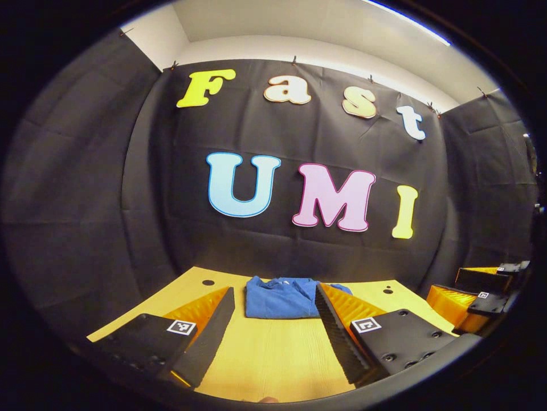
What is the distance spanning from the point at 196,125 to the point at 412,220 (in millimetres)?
1254

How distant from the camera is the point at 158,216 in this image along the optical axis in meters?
0.798

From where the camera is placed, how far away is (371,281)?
2.637 feet

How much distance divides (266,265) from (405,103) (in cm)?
139.5

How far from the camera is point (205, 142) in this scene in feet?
2.527

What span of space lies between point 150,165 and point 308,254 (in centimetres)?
94.7

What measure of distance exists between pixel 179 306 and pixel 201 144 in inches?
30.19

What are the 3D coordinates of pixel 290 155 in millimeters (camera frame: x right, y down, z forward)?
(74, -250, 774)

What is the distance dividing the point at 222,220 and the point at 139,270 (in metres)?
0.618

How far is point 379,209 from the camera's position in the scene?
0.778 metres

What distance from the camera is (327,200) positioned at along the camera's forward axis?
2.554 feet

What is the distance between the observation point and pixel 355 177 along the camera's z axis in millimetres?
772

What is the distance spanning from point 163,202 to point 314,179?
0.738 m

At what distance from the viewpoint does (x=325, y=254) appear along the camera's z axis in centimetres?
79.6

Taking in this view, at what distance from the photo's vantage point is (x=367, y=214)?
0.780 m

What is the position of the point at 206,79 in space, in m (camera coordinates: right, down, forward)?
(-0.376, -0.818, 0.748)

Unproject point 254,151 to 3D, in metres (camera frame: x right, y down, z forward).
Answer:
(-0.081, -0.272, 0.773)

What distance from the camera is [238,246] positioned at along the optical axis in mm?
806
